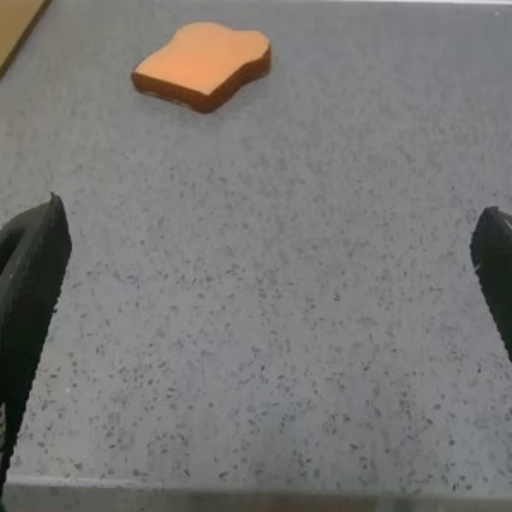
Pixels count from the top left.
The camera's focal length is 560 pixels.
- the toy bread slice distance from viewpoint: 48 cm
